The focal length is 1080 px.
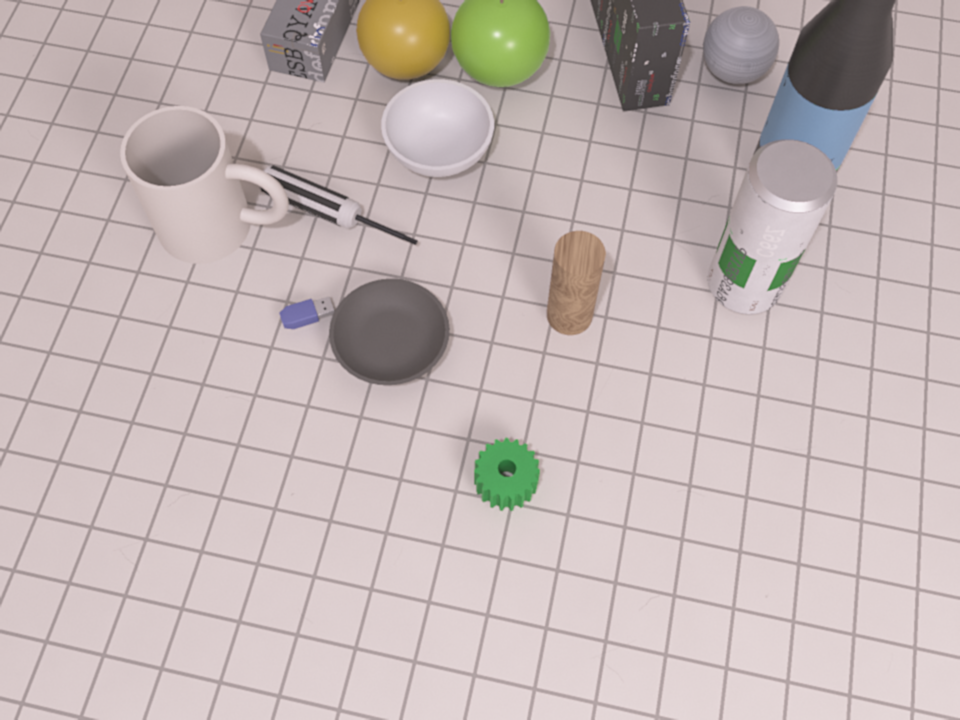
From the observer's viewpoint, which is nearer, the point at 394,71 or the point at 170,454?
the point at 170,454

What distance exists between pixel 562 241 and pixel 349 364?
16.4cm

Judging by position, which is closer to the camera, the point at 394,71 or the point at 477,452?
the point at 477,452

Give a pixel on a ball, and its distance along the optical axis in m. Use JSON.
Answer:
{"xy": [741, 44], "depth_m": 0.793}

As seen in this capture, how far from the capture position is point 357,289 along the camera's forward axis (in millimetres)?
739

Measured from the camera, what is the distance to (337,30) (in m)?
0.837

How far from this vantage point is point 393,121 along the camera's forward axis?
800mm

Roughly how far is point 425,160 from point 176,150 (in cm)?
17.8

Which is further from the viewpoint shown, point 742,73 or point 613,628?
point 742,73

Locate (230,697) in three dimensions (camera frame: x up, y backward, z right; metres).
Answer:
(-0.199, -0.636, -0.147)

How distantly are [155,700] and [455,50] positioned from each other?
497 millimetres

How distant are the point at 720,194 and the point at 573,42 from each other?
178 mm

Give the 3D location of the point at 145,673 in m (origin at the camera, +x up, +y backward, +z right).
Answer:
(-0.187, -0.642, -0.199)

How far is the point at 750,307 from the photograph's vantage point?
737mm

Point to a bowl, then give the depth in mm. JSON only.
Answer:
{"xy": [437, 127], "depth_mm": 815}

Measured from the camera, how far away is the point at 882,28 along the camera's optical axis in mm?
640

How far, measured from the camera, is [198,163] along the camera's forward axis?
767 millimetres

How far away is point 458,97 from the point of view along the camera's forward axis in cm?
80.8

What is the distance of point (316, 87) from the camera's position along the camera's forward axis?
837 mm
